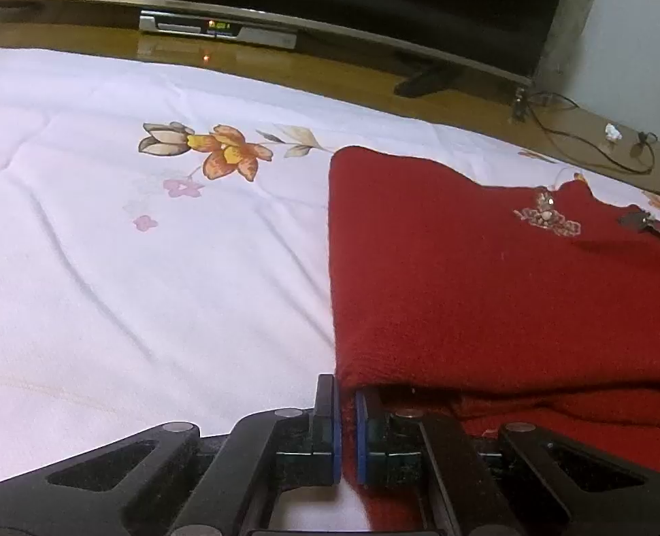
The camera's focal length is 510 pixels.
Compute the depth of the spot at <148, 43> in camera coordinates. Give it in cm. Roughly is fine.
73 cm
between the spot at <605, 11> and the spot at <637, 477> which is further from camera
the spot at <605, 11>
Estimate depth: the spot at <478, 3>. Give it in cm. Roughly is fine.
71 cm
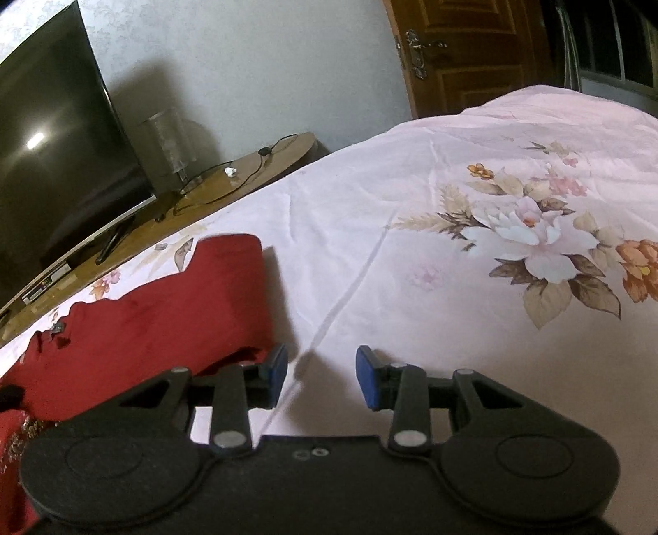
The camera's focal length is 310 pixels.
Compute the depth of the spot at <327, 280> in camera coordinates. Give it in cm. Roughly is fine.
23 cm
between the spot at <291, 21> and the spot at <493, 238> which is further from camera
the spot at <291, 21>
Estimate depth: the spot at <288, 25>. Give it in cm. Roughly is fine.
78 cm
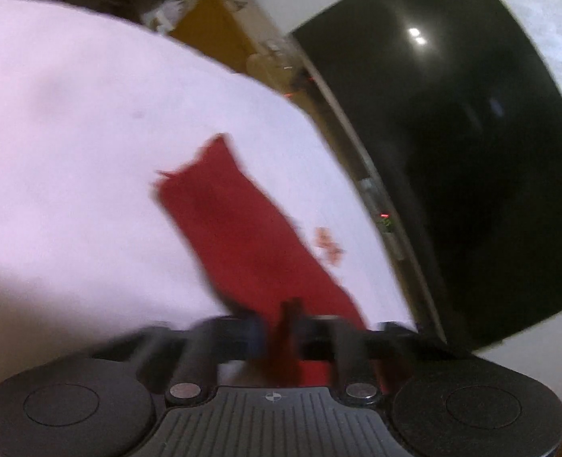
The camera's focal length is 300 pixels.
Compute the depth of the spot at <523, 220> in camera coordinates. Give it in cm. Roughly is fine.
65 cm
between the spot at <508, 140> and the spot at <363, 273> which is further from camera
the spot at <508, 140>
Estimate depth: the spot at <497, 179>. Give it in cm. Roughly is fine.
66 cm
